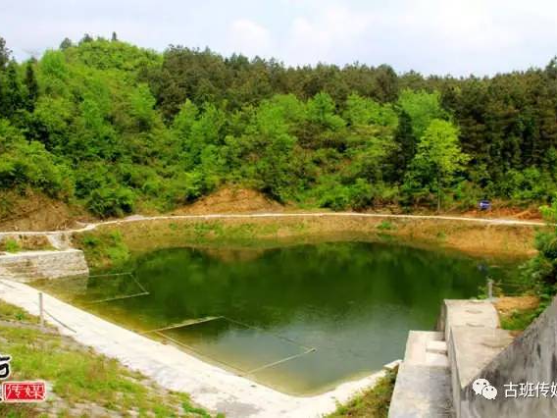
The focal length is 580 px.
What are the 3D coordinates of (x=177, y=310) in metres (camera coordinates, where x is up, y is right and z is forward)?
(-3.56, -3.56, 20.17)

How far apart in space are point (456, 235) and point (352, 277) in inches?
443

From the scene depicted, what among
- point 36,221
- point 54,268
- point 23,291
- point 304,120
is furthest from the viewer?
point 304,120

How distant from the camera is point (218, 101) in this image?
51728 millimetres

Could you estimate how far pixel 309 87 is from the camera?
185 ft

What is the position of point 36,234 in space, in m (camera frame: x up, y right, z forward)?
(-1.13, -10.95, 26.00)

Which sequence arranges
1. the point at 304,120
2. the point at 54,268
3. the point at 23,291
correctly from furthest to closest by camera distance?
the point at 304,120 > the point at 54,268 > the point at 23,291

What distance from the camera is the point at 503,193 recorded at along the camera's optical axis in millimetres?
37526

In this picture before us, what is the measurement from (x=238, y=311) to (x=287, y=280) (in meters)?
5.70

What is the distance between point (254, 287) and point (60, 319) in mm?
8905

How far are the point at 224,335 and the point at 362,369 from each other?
15.3 feet

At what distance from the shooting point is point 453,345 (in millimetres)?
10196

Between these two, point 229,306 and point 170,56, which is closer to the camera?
point 229,306

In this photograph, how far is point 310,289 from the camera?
23.5 m

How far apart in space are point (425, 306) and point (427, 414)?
11.8 metres

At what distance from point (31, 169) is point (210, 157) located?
15497mm

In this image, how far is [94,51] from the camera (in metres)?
67.3

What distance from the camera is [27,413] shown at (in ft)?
25.3

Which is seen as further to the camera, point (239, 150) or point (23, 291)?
point (239, 150)

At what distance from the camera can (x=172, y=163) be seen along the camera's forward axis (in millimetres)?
46009

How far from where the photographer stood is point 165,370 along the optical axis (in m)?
13.1

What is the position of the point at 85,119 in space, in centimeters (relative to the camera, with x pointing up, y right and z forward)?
(657, -1411, 4208)
